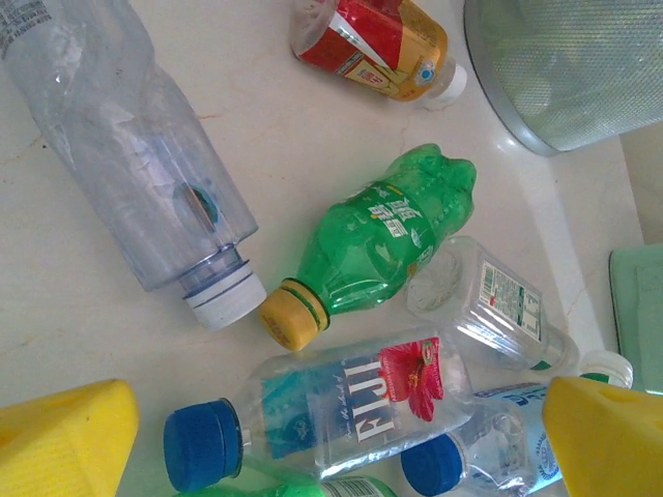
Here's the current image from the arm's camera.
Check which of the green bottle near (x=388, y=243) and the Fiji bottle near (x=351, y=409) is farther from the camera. the green bottle
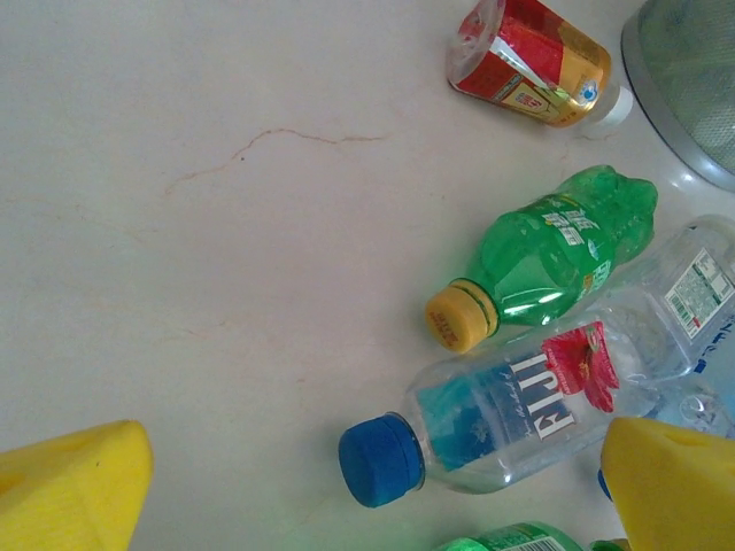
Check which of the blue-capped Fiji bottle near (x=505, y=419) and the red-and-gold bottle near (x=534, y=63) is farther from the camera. the red-and-gold bottle
